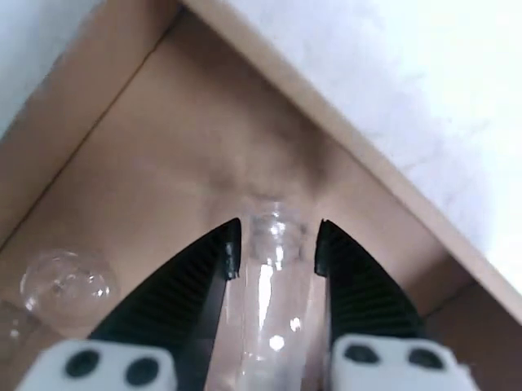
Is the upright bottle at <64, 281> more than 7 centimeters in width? No
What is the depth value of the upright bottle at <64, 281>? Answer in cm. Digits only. 15.6
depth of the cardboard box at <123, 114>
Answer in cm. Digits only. 13.5
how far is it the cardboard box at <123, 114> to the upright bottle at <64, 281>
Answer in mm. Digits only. 77
